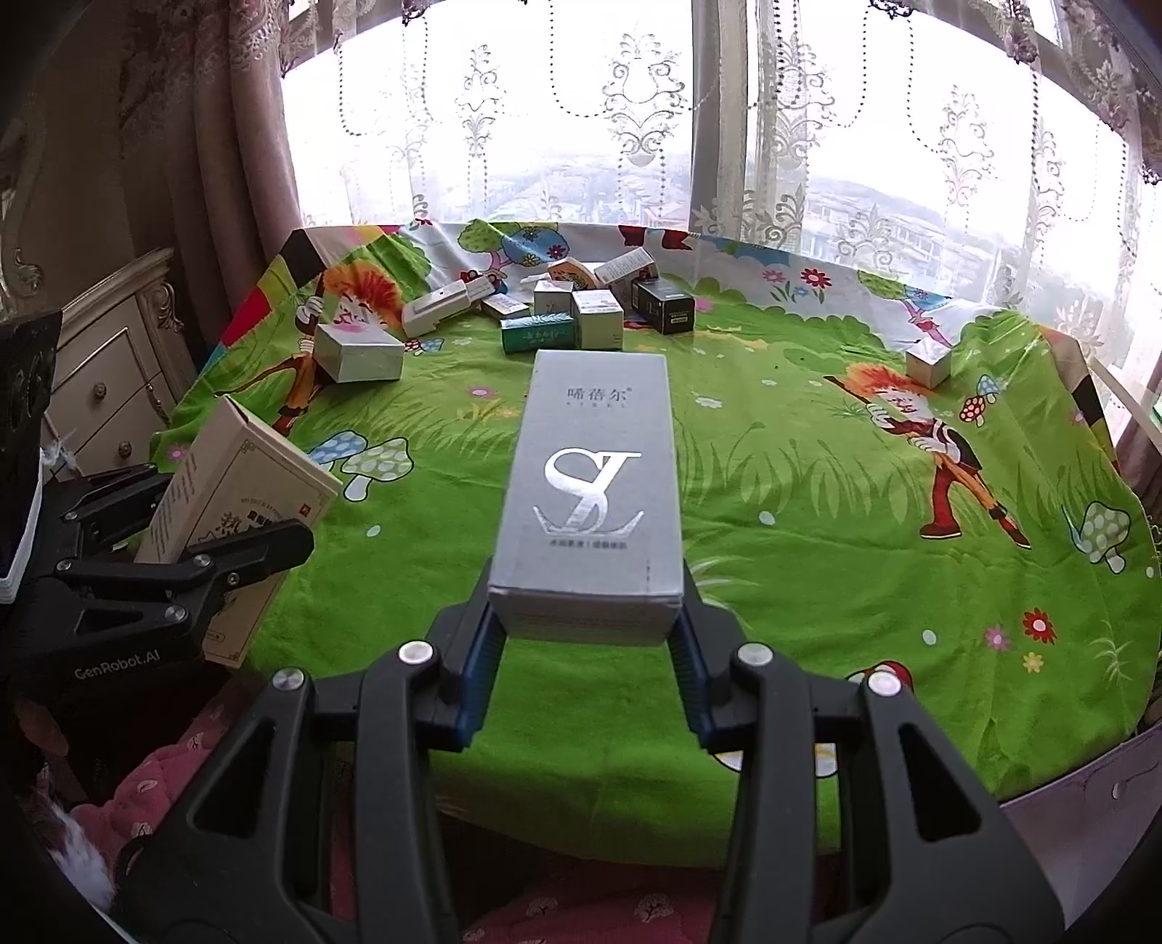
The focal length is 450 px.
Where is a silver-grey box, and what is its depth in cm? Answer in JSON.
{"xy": [587, 562], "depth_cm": 9.3}
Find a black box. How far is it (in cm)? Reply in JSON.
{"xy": [659, 300], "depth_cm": 43.6}
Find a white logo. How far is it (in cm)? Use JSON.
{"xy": [590, 493], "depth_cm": 10.5}
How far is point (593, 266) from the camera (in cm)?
52.0
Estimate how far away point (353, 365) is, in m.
0.343
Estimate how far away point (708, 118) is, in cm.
47.6
